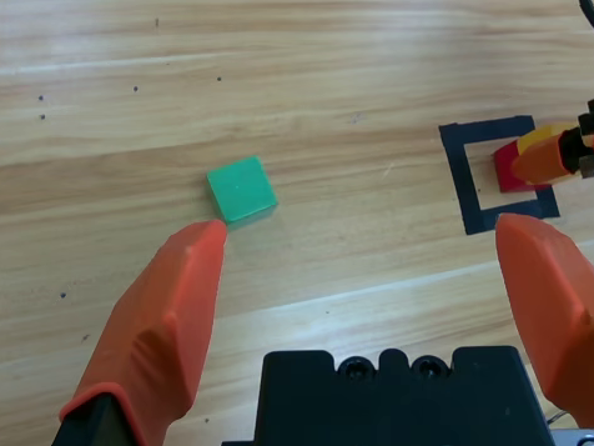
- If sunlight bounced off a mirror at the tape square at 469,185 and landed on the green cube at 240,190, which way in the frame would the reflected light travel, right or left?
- left
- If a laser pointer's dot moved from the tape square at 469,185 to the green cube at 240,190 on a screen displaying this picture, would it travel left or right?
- left
